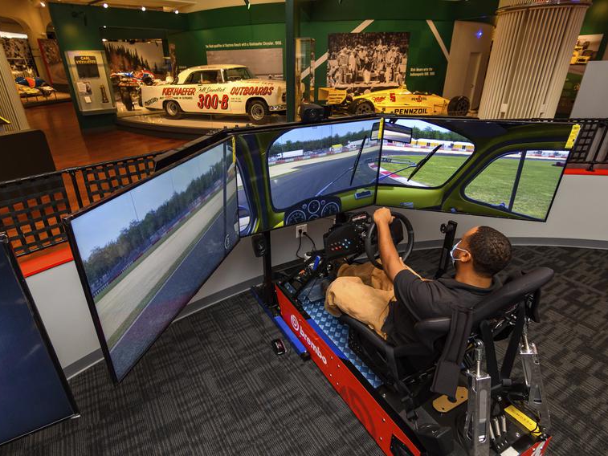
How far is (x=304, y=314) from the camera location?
2510 millimetres

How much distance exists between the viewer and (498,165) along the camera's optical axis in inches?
101

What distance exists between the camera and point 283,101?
7596mm

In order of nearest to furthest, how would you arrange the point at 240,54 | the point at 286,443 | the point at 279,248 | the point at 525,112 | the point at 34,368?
the point at 34,368, the point at 286,443, the point at 279,248, the point at 525,112, the point at 240,54

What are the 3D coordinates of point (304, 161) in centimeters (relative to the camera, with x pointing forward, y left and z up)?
(238, 0, 46)

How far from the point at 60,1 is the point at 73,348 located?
930cm

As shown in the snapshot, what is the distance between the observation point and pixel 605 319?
311 cm

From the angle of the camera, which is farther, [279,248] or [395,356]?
[279,248]

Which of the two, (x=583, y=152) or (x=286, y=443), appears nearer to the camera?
(x=286, y=443)

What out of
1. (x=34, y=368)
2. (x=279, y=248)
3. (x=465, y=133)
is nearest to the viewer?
(x=34, y=368)

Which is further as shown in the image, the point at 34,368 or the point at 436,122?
the point at 436,122

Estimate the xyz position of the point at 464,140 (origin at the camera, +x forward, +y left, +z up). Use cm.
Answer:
(254, -117, 64)

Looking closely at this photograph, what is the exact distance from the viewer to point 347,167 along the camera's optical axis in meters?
2.61

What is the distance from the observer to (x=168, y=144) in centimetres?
732

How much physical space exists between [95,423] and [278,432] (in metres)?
1.17

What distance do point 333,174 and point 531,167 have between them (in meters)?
1.41

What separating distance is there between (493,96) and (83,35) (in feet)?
29.7

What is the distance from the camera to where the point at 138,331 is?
4.85 ft

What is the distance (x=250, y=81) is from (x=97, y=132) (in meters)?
4.31

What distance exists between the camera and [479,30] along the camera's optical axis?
1053cm

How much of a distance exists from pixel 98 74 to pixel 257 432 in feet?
31.6

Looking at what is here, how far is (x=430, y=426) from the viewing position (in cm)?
165

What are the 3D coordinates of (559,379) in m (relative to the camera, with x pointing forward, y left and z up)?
(2.52, -1.83, -1.09)
